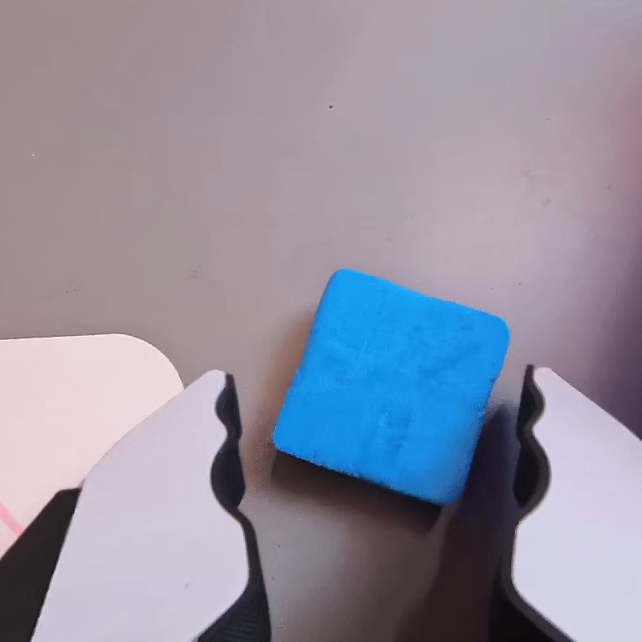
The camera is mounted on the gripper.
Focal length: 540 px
Please give distance of point 90,332 from the eraser near 393,386. (in cm) Round it. Number only.
9

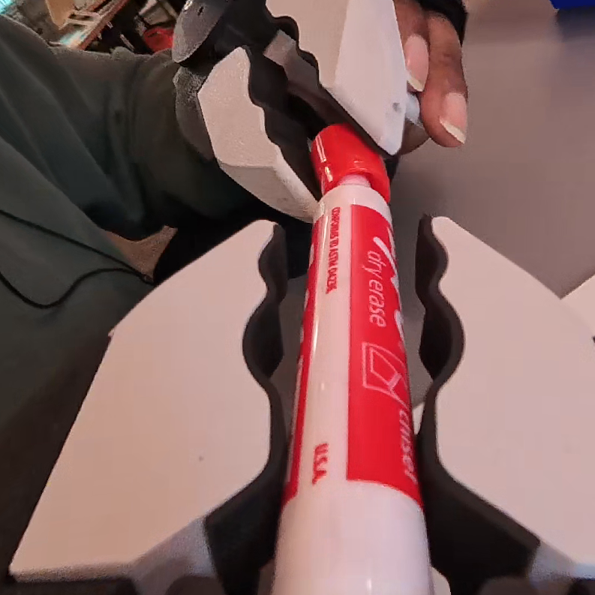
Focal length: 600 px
Please give distance of point 344,137 from the marker near 353,389. (in cm) Round it. Number only.
8

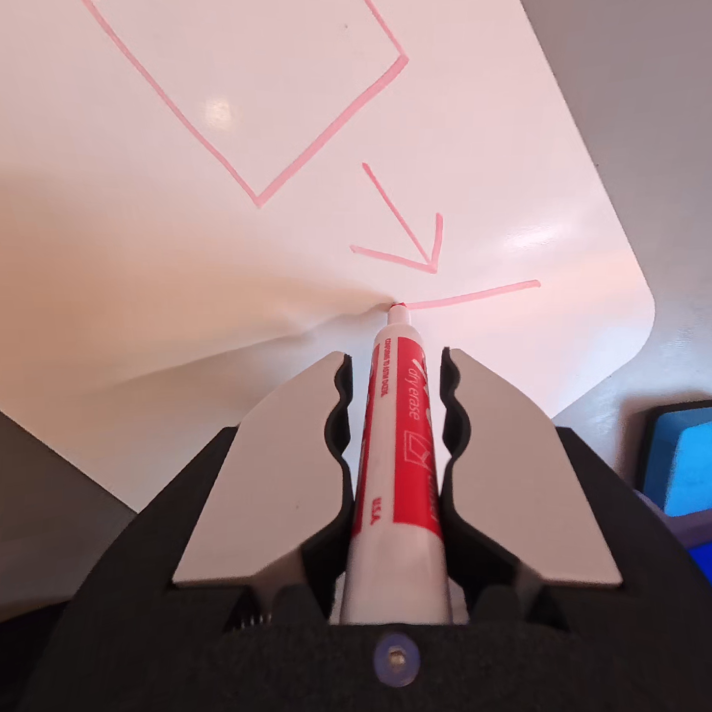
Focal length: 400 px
Please give distance of point 672,231 from the blue eraser near 708,456. (in cm) Round it. Number only.
10

